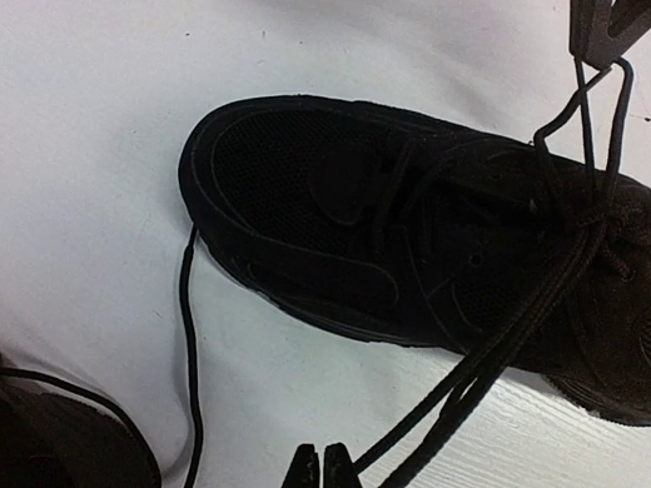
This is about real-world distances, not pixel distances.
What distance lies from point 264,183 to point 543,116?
0.558 ft

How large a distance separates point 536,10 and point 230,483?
33.5 cm

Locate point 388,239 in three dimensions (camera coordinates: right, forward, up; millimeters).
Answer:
(20, 132, 1)

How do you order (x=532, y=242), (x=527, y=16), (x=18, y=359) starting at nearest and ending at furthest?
(x=532, y=242) < (x=18, y=359) < (x=527, y=16)

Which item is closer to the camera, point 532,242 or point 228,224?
point 532,242

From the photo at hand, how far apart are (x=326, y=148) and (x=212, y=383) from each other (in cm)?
12.5

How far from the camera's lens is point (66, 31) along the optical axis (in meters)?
0.250

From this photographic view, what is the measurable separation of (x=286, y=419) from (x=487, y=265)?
12.3cm

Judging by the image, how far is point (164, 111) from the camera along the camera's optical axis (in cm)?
22.7

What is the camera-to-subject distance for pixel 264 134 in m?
0.151

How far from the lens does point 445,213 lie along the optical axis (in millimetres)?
126

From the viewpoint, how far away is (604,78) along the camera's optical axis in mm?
219

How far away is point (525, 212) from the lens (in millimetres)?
115

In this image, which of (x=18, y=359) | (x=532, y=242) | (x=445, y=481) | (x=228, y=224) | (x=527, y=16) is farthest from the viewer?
(x=527, y=16)

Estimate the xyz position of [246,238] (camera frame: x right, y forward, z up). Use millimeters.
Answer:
(-28, 150, 2)

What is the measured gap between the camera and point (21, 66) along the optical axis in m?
0.247

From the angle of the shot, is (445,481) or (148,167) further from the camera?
(148,167)

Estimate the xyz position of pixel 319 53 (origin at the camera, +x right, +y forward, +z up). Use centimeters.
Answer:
(-0.3, 23.0, 11.0)

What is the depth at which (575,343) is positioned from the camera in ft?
0.364

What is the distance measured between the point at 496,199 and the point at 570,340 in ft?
0.160

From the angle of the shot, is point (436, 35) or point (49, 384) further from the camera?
point (436, 35)

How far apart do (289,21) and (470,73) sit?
112mm

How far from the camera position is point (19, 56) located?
250 mm
